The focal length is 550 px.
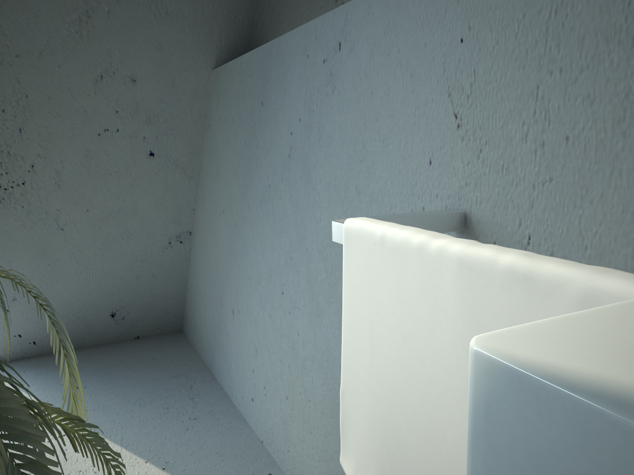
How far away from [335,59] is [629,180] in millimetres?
674

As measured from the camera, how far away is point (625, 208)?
22.4 inches

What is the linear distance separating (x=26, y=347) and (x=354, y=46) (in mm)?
2265

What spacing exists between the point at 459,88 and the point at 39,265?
2.01m

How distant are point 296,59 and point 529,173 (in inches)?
29.3

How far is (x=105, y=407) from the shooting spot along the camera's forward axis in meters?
2.09

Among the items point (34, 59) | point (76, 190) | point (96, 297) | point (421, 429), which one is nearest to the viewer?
point (421, 429)

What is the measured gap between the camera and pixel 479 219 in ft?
2.52

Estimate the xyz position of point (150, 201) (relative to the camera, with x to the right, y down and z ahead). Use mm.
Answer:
(-672, -144, 2218)

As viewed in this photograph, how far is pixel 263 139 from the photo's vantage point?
151 centimetres

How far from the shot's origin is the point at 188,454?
5.73 feet

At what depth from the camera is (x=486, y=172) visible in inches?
29.3

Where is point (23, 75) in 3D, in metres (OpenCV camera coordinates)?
(-0.90, -0.50, 1.68)

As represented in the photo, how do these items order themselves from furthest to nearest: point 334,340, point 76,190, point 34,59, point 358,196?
point 76,190 → point 34,59 → point 334,340 → point 358,196

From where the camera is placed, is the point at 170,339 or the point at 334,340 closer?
the point at 334,340

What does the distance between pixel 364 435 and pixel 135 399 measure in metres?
1.68

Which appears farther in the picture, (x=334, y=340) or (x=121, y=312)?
(x=121, y=312)

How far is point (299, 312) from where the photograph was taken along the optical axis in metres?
1.40

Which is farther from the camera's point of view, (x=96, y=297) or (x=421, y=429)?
(x=96, y=297)

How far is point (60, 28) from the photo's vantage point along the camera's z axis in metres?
1.62

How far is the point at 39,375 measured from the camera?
241 cm

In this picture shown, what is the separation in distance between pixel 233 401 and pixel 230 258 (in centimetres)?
57

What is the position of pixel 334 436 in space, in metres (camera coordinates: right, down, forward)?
(0.04, 0.47, 1.28)
